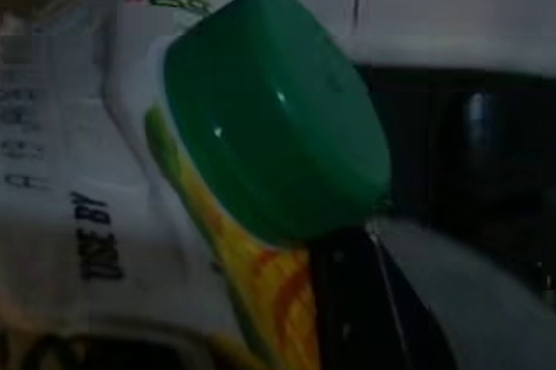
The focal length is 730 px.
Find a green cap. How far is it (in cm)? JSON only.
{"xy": [278, 124], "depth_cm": 7.8}
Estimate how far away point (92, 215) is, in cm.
7.4
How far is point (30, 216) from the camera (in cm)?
7.2
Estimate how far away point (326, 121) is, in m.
0.081
